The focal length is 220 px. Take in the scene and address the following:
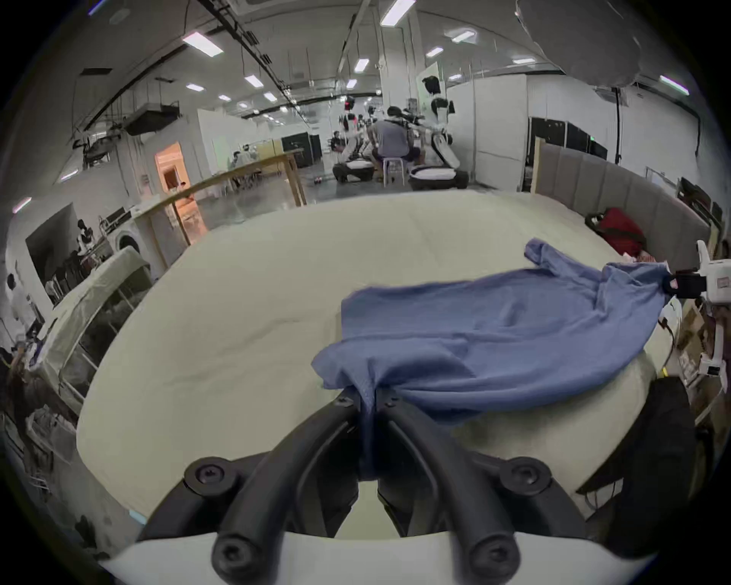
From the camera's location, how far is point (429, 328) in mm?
298

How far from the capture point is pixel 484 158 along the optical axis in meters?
2.50

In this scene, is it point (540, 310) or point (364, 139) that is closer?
point (540, 310)

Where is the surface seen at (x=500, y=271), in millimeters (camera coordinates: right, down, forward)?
(295, -47, 417)

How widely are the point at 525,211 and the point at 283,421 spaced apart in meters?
1.07

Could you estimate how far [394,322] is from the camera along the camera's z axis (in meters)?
0.32

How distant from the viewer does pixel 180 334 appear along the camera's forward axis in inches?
14.17

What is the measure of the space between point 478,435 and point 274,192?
5.08m

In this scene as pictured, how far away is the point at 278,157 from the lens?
1365 millimetres

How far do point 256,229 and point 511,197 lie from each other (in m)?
1.25

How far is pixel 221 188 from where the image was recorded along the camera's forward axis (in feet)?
16.52

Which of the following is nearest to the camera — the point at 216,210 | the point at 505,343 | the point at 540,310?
the point at 505,343

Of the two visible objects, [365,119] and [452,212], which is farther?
[365,119]

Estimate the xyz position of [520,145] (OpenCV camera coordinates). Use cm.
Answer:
(191.9, -183.6, 181.5)

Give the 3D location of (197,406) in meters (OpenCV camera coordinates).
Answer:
(-0.255, 0.172, 0.233)

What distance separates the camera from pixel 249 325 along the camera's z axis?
1.201 ft

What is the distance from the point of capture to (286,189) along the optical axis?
159.35 inches

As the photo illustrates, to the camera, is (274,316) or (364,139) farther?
(364,139)

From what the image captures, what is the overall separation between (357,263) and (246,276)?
0.29 m

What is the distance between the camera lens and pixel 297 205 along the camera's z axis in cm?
169.1

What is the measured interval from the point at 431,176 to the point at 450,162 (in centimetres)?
35.9

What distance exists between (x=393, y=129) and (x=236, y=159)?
443.5cm

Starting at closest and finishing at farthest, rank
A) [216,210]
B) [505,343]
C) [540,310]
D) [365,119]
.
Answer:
[505,343], [540,310], [365,119], [216,210]
